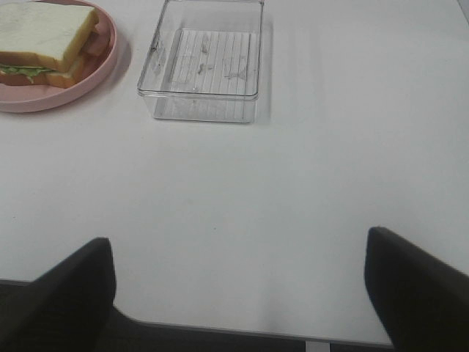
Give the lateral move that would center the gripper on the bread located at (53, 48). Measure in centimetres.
Maybe 20.6 cm to the left.

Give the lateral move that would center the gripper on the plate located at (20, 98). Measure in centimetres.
Maybe 24.9 cm to the left.

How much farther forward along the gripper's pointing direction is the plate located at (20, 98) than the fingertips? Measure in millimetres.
It's 344 mm.

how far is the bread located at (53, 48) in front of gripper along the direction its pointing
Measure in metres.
0.357 m from the fingertips.

